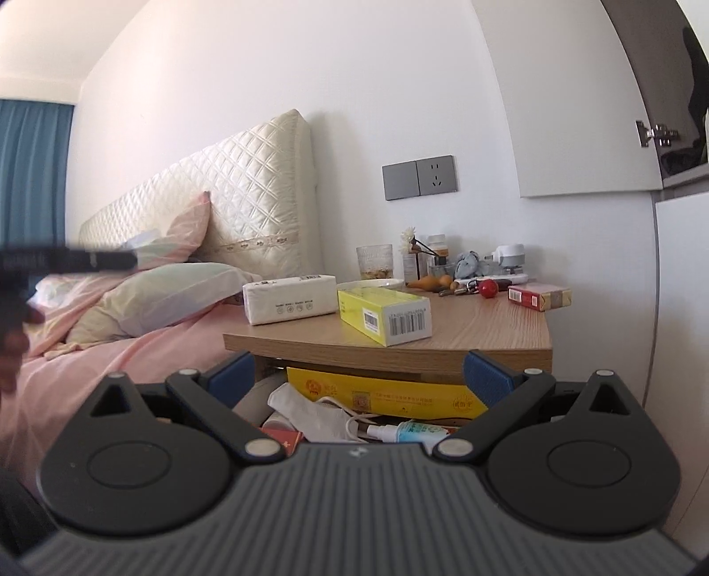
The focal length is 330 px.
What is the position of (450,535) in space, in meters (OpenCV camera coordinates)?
(0.013, 0.038, 0.035)

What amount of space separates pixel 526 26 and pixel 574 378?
0.83 metres

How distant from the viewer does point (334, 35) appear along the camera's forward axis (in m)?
0.77

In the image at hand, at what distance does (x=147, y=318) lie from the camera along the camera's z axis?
494 millimetres

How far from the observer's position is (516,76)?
571mm

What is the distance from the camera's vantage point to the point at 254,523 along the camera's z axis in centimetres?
3.7

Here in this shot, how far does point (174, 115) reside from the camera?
1113 mm

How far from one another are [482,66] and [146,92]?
1571mm

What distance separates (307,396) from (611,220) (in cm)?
67.9

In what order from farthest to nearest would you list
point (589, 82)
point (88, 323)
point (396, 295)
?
point (589, 82) > point (88, 323) > point (396, 295)

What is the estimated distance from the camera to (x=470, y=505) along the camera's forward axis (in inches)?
1.62

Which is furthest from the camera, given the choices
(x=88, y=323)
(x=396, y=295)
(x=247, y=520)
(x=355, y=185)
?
(x=355, y=185)

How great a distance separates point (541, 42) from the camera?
52.2cm

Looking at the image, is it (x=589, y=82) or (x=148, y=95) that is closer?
(x=589, y=82)

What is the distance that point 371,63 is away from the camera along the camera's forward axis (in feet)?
2.42

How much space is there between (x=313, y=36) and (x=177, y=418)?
3.457 ft

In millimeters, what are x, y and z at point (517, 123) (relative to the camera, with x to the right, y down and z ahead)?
(338, -322, 592)

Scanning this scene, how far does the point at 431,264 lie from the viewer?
2.209 ft

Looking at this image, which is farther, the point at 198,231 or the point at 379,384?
the point at 198,231

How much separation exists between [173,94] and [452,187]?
4.113 feet

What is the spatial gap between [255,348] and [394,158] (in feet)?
1.82

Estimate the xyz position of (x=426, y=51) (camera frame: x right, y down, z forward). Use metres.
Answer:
(0.166, -0.556, 0.673)

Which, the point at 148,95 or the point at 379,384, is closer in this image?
the point at 379,384
